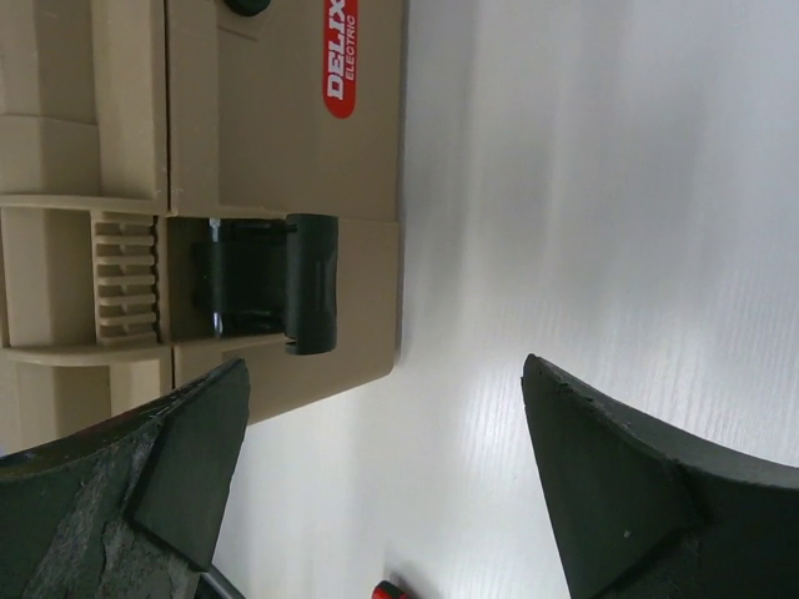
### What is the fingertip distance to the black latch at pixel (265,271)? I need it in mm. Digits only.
78

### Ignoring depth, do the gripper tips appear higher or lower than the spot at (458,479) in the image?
higher

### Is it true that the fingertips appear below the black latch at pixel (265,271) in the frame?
yes

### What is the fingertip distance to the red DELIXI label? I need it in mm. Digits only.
188

